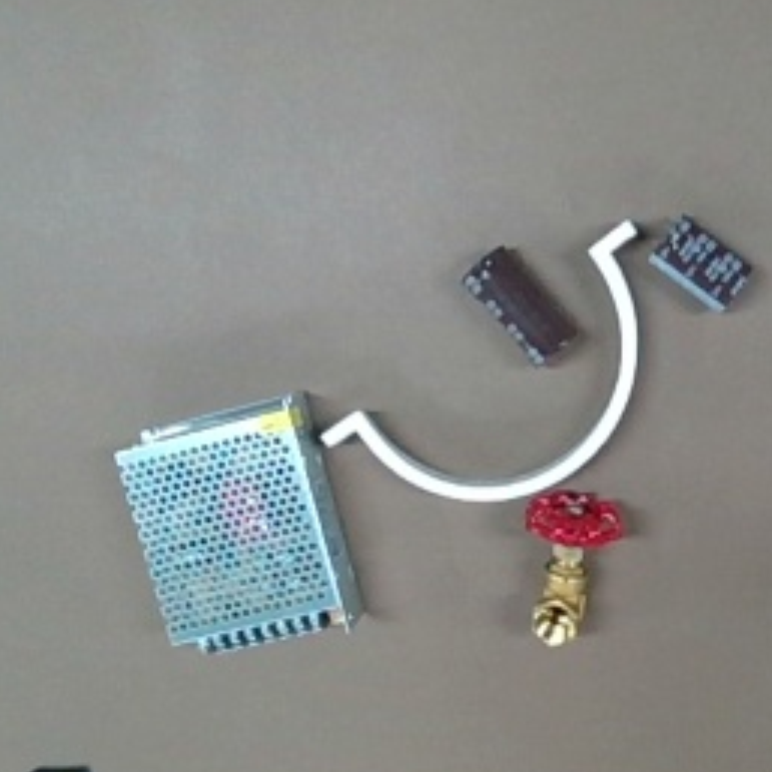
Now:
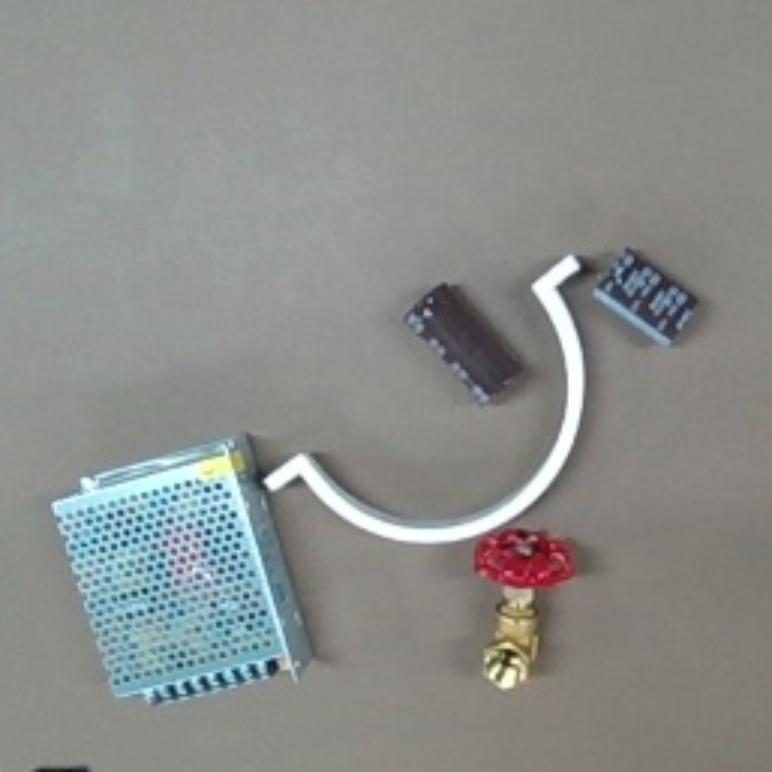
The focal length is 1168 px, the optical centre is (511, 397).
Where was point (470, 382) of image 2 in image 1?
[525, 344]
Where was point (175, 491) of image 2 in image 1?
[235, 444]
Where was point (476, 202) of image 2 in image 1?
[535, 167]
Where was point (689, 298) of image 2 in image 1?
[744, 266]
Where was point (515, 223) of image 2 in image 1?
[573, 189]
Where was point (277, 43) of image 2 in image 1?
[343, 6]
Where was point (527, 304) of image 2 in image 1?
[583, 268]
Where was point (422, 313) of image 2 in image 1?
[479, 275]
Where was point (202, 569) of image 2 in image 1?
[259, 521]
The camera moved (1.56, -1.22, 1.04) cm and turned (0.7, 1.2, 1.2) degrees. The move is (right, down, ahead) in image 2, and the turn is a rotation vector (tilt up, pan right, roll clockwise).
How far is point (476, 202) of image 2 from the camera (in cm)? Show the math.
Match in image 1: (535, 167)
Lens distortion: small
Without the rotation = (535, 167) rotated by (-0.7, -1.2, -1.2) degrees = (506, 182)
Disparity in x = 506 − 476 = 30 px
Pixels from centre = 506 − 511 = -5 px
Depth = (focal length × move right − pixels from centre × move ahead) / disparity = (1168 × 1.56 − (-5) × 1.04) / 30 = (1822.08 − (-5.2)) / 30 = 1827.28 / 30 = 60.9 cm
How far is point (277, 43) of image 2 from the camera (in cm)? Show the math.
Match in image 1: (343, 6)
Lens distortion: small
Without the rotation = (343, 6) rotated by (-0.7, -1.2, -1.2) degrees = (311, 24)
Disparity in x = 311 − 277 = 34 px
Pixels from centre = 311 − 511 = -200 px
Depth = (focal length × move right − pixels from centre × move ahead) / disparity = (1168 × 1.56 − (-200) × 1.04) / 34 = (1822.08 − (-208)) / 34 = 2030.08 / 34 = 59.7 cm
